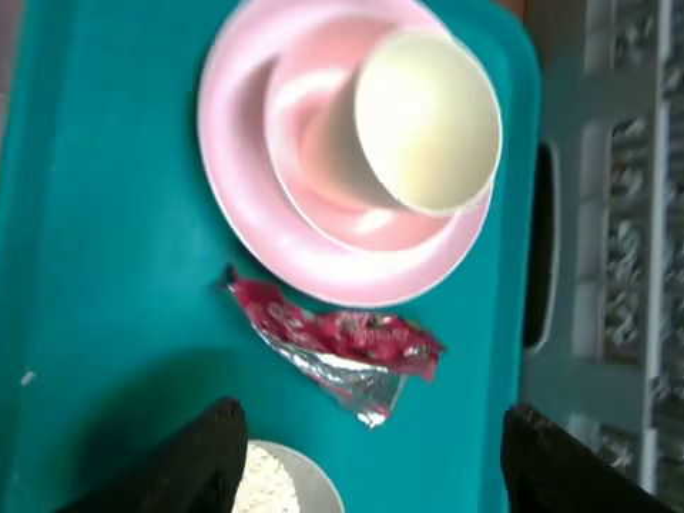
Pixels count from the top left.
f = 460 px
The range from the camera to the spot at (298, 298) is 26.0 cm.
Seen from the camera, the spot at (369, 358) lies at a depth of 25.5 cm.
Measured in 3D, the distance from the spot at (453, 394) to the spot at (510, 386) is 4.3 cm.
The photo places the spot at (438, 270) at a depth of 28.1 cm.
